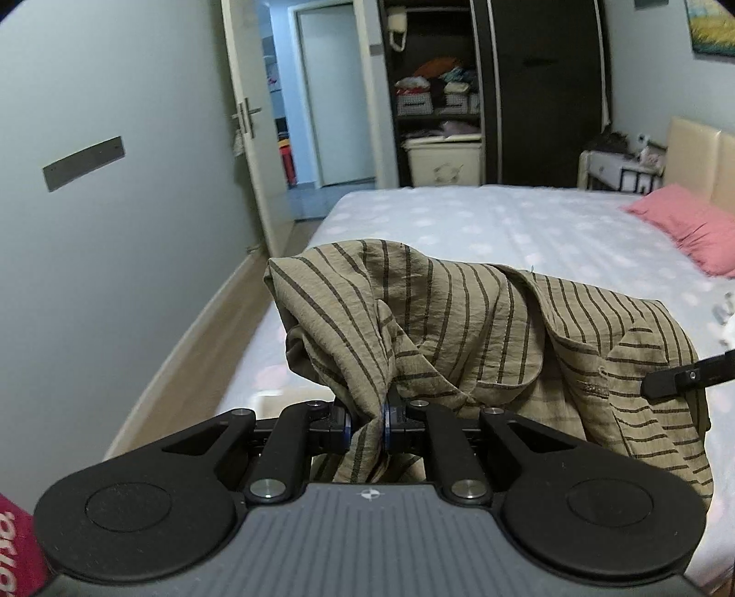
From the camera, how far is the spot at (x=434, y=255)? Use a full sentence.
The spot at (x=434, y=255) appears at a camera distance of 102.9 centimeters.
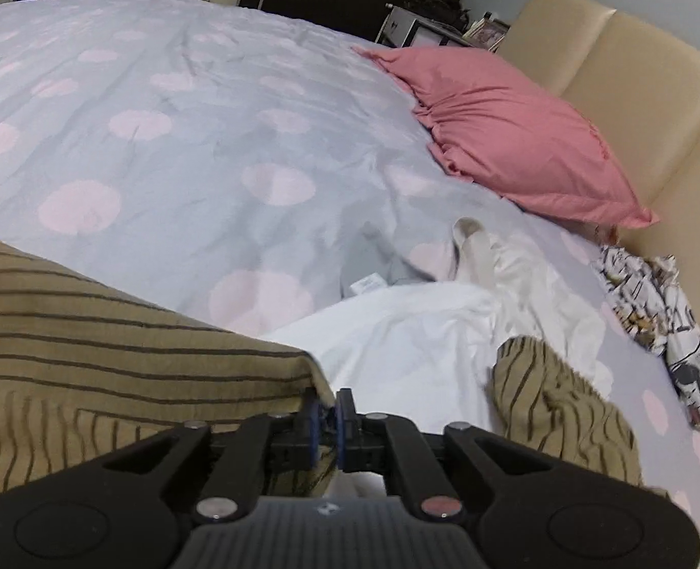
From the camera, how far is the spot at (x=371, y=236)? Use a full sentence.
The spot at (x=371, y=236) appears at a camera distance of 32.7 centimeters.
